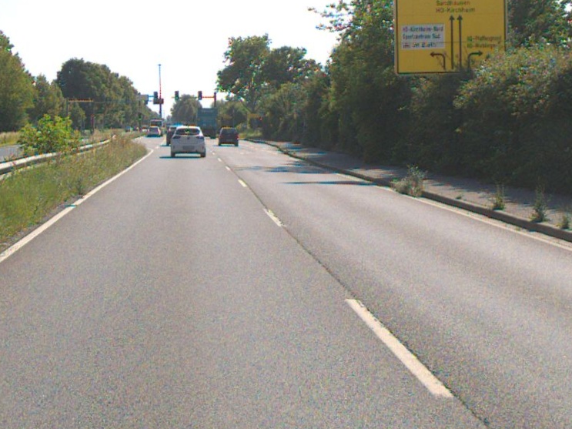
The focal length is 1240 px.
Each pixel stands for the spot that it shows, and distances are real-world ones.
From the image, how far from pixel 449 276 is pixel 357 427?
22.4 ft

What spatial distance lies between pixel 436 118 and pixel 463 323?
95.2 ft

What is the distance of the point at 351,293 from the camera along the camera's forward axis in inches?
457

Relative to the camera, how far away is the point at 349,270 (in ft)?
44.2

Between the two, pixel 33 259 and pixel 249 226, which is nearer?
pixel 33 259

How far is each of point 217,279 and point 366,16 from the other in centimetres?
3681

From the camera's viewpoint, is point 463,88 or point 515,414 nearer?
point 515,414

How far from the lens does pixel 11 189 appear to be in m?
19.9

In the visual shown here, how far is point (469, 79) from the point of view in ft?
116

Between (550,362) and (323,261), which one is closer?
(550,362)

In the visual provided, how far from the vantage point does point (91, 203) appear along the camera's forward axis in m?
24.3

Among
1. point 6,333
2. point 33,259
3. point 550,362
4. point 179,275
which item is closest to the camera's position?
point 550,362

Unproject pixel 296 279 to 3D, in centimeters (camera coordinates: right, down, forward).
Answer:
(11, 62, 1258)

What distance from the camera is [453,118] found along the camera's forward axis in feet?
125

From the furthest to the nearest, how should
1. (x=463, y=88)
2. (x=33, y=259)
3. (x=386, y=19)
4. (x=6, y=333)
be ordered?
(x=386, y=19) → (x=463, y=88) → (x=33, y=259) → (x=6, y=333)

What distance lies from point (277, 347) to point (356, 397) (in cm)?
170

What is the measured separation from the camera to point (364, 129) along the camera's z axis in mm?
51235

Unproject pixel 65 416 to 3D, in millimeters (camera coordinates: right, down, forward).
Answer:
(-1171, 1015, 6604)

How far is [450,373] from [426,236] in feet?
32.9

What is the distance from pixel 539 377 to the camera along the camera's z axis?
8.00 metres

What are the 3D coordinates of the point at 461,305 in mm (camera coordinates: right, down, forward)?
(1538, 758, 11145)

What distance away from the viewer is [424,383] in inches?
307

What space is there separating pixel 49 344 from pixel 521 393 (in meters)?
3.36
